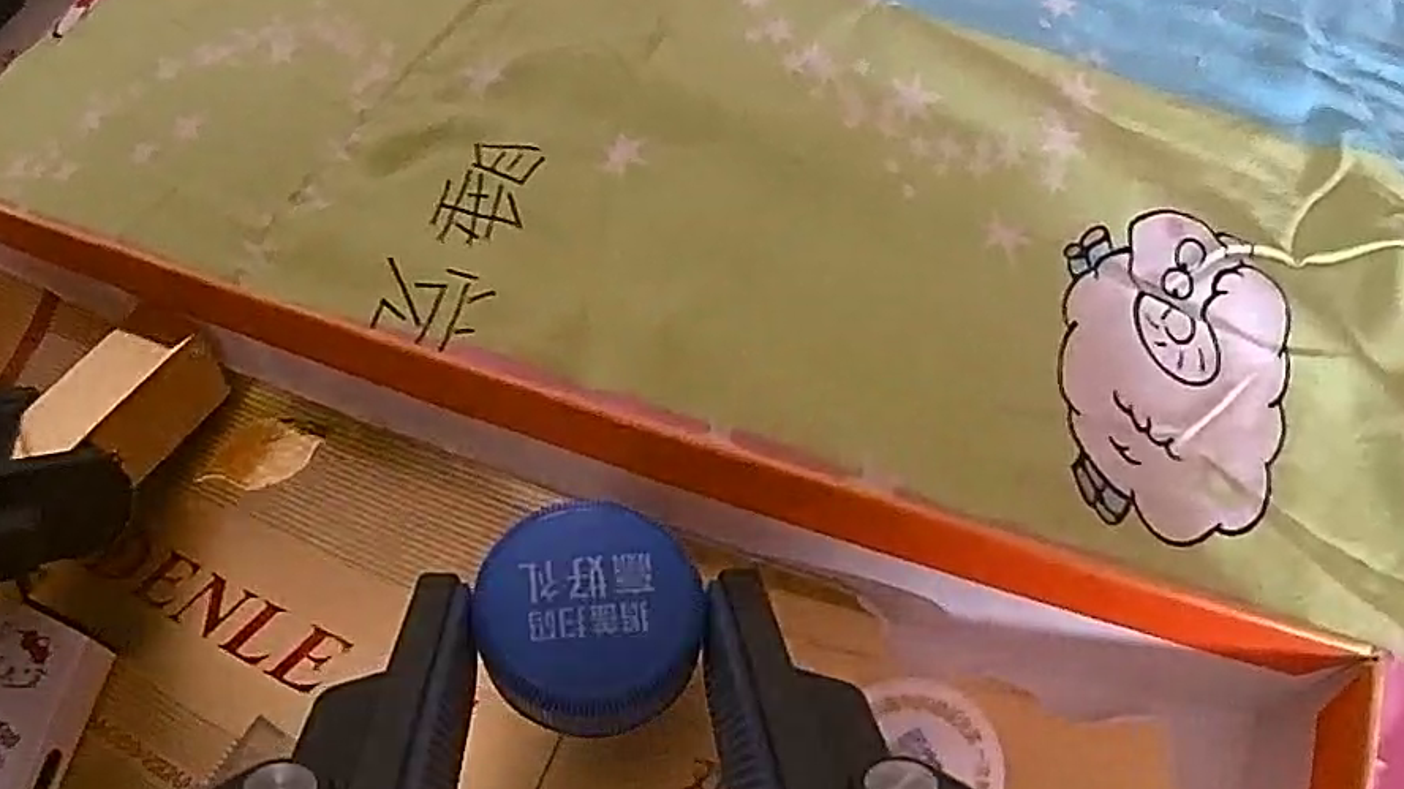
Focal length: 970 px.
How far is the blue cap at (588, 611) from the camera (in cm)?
12.4
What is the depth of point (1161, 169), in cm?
18.7
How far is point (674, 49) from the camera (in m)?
0.225
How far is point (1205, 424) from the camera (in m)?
0.155
